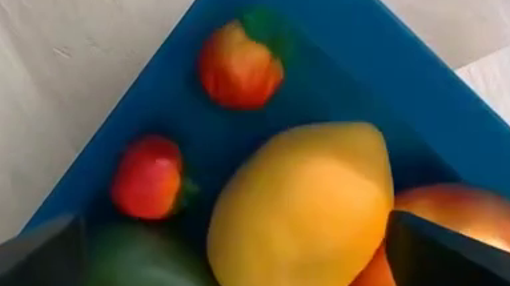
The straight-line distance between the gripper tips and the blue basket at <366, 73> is 9.1 cm.
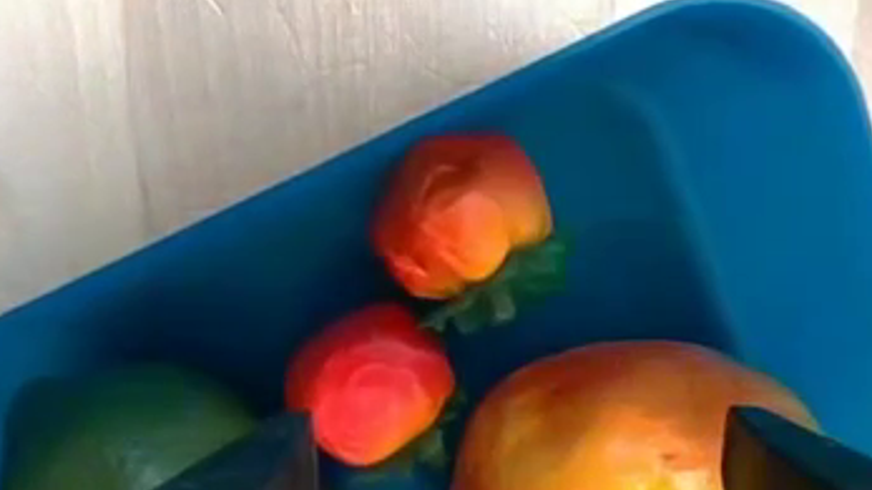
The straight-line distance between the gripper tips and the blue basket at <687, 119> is 8.2 cm.
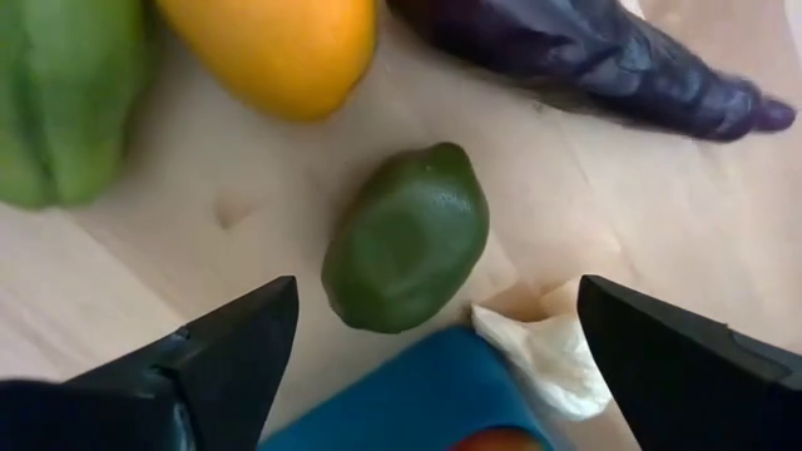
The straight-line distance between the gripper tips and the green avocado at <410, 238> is 3.2 cm.
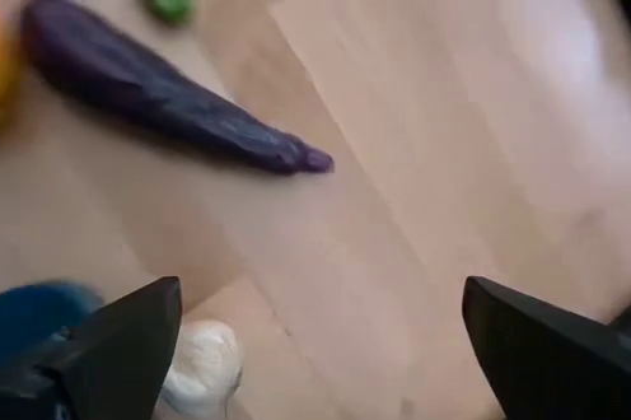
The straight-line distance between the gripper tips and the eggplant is 15.3 cm.
